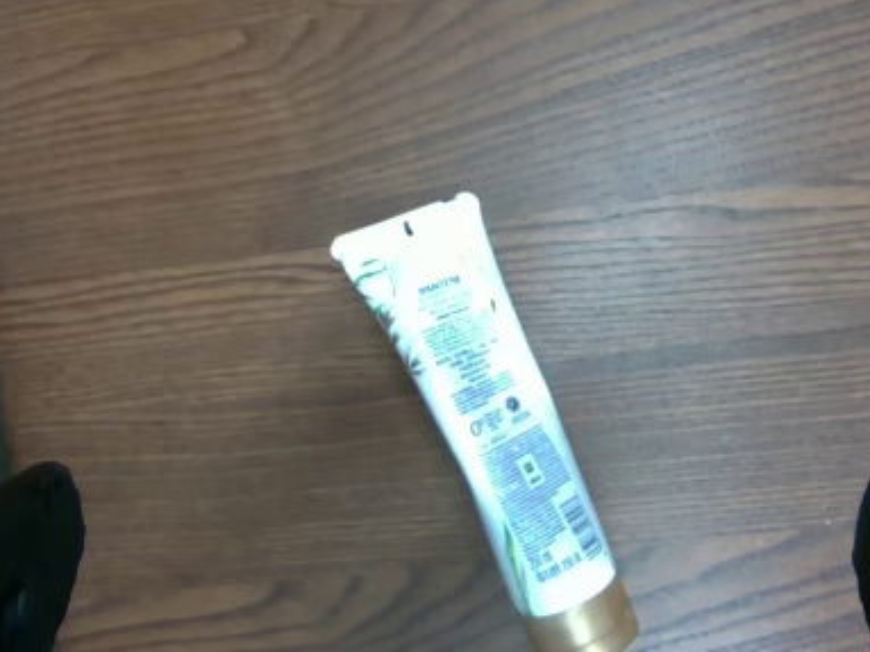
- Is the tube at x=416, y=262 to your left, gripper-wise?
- yep
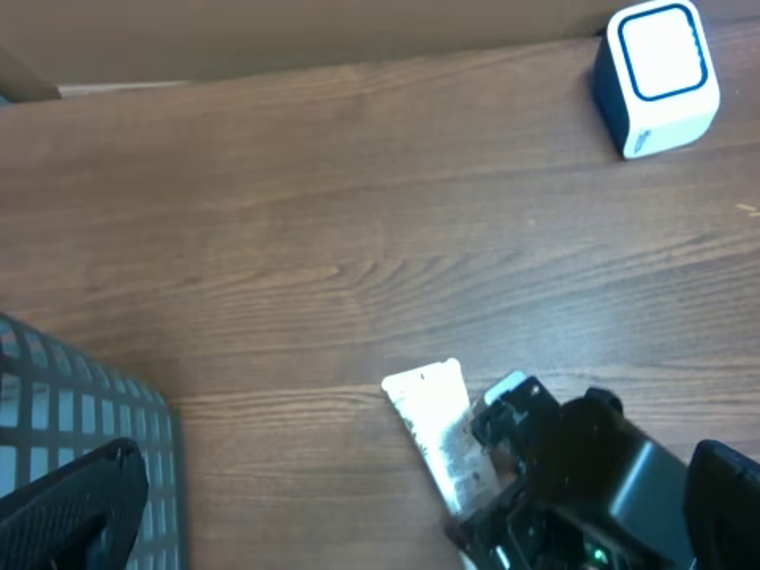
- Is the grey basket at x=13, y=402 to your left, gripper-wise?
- yep
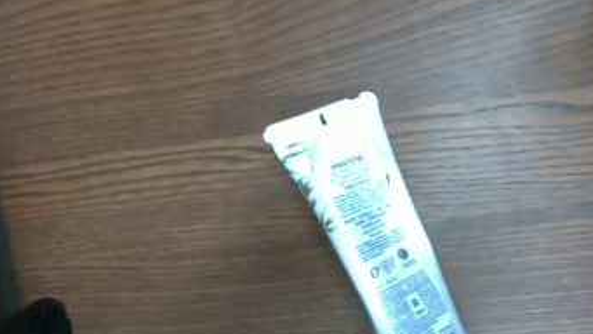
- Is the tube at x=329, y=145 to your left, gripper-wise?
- yep
